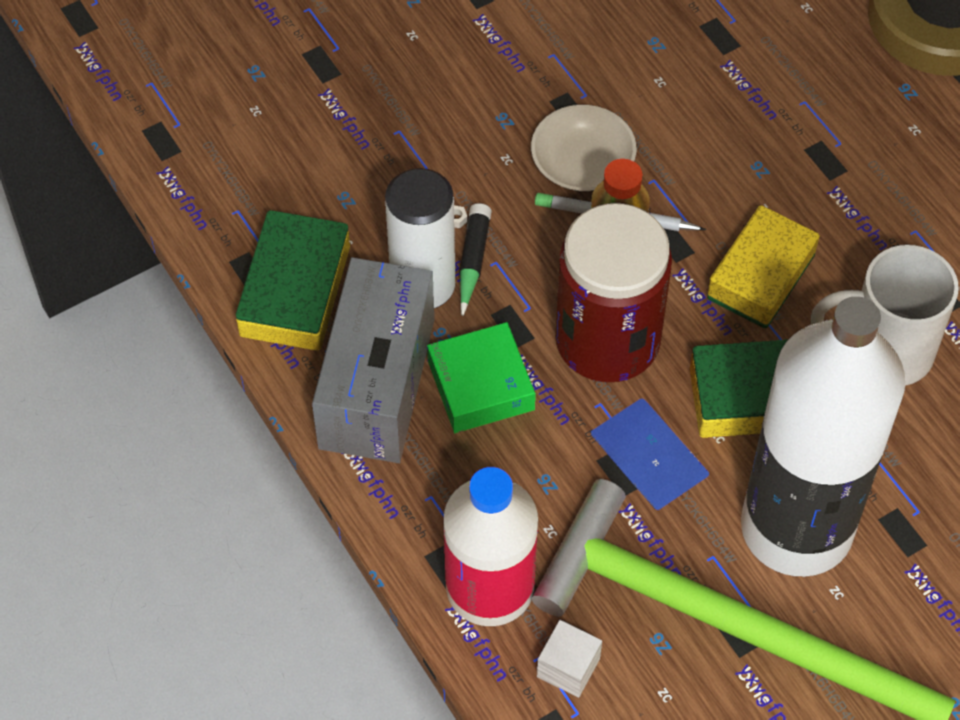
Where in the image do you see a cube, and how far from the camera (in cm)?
(569, 658), 160.0 cm

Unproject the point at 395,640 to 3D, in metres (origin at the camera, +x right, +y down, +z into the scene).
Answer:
(-0.097, 0.322, 2.503)

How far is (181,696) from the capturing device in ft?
8.098

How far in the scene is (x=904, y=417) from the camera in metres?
1.741

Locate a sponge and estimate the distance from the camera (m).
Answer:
[762, 267], 1.774 m

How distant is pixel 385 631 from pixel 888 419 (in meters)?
1.131

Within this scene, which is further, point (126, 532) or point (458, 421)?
point (126, 532)

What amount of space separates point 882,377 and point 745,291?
1.036 feet

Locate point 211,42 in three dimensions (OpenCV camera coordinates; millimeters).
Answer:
(-237, -281, 1931)

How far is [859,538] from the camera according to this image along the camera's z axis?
5.537ft

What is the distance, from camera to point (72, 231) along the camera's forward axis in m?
2.606

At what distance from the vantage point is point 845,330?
141.9 cm

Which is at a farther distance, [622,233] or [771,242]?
[771,242]

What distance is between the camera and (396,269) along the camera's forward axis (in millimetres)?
1721

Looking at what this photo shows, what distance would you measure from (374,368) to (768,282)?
0.335 m

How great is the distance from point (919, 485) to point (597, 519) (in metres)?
0.259

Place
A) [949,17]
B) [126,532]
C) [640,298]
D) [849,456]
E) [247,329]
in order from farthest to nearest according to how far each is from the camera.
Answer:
1. [126,532]
2. [949,17]
3. [247,329]
4. [640,298]
5. [849,456]

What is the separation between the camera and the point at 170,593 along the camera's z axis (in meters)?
2.532

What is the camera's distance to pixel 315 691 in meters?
2.471
